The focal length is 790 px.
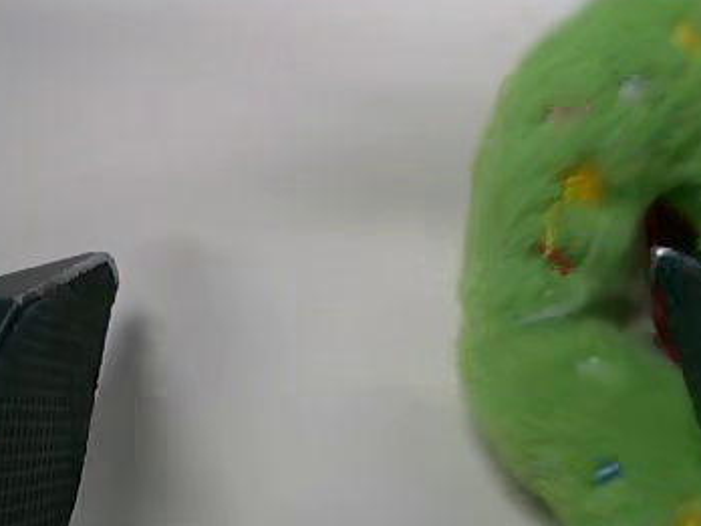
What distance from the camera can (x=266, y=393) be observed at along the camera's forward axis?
4.15 inches

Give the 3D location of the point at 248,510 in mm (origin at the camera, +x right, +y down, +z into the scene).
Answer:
(-13, 31, 98)

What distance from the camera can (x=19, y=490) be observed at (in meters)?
0.069

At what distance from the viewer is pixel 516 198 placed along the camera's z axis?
0.102m

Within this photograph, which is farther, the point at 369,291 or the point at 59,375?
the point at 369,291

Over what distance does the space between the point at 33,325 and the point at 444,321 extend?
0.058m

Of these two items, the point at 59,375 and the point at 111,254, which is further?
the point at 111,254

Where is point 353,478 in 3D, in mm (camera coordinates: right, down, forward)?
(0, 27, 101)

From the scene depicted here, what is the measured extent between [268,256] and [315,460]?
0.031m

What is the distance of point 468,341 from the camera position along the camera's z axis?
10.6 centimetres

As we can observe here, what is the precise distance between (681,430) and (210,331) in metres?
0.062

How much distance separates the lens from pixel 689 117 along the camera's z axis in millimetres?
102

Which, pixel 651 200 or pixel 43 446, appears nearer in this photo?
pixel 43 446

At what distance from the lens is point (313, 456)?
0.334 ft

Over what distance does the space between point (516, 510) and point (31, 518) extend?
0.058 metres

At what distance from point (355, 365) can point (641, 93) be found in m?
0.051

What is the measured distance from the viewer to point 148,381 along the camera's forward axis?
0.346ft

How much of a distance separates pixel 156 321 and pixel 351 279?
2.9cm

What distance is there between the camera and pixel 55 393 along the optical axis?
0.079 meters

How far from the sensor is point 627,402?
0.098 metres

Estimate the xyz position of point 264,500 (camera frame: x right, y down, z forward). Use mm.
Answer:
(-11, 30, 99)
